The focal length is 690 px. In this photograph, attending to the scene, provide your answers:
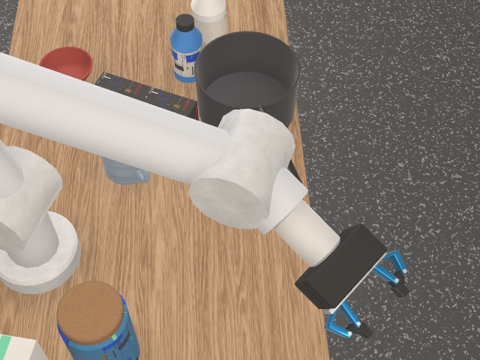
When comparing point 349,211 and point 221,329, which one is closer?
point 221,329

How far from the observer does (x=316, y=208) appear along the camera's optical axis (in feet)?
7.172

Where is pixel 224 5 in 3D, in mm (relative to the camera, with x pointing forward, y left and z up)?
(1197, 26, 300)

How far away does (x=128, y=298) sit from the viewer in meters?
0.988

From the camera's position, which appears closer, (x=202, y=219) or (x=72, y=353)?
(x=72, y=353)

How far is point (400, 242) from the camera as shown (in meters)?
2.116

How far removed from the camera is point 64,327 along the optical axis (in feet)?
2.640

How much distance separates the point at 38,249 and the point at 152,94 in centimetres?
29.9

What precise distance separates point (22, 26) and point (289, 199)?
775 millimetres

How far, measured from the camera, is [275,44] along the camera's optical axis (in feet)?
3.811

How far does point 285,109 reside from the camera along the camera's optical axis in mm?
1108

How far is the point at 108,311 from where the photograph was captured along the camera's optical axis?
2.677 feet

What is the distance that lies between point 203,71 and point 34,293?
453 mm

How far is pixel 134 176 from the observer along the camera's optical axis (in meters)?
1.087

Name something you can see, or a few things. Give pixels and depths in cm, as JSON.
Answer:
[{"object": "jar", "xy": [97, 323], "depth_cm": 80.7}, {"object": "pot", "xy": [247, 78], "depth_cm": 122.4}]

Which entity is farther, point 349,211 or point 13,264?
point 349,211

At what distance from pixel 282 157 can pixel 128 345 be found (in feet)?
1.012

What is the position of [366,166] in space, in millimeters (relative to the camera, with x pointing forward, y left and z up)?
(2278, -414, 43)
